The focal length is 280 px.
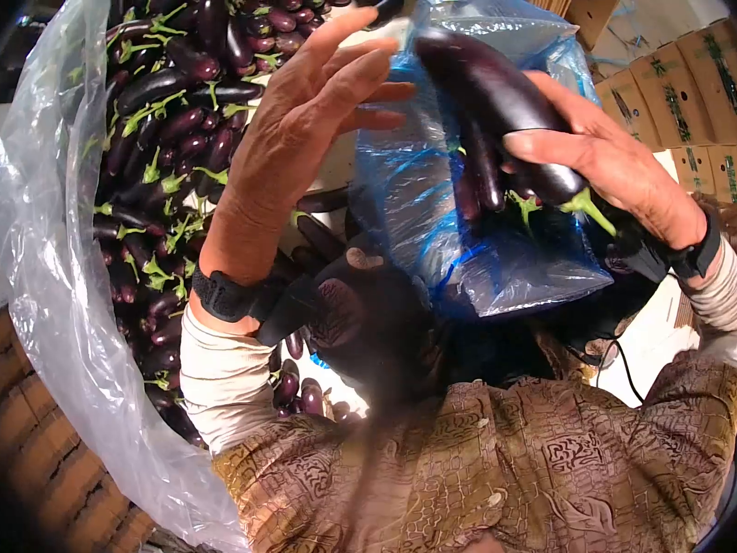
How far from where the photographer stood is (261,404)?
0.241 m

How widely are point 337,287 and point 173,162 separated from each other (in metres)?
0.601

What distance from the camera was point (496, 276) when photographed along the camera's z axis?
30.7 centimetres

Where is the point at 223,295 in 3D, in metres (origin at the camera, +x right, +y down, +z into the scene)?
(-0.102, 0.014, 0.180)

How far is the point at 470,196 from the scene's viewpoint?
0.414 metres

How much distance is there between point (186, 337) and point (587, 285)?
40.3 cm

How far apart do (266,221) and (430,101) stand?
26.1 centimetres

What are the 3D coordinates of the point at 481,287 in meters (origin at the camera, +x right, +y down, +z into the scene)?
(0.120, 0.012, 0.284)

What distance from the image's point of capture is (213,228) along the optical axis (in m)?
0.164

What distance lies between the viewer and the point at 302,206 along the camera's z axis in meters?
0.613

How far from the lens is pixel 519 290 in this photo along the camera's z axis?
0.262m

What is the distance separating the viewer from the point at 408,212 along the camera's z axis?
32.3 cm

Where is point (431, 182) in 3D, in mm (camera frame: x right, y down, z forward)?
(73, -109, 313)

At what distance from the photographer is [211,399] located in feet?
0.684

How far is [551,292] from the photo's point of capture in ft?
0.828

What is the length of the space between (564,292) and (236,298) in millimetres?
308
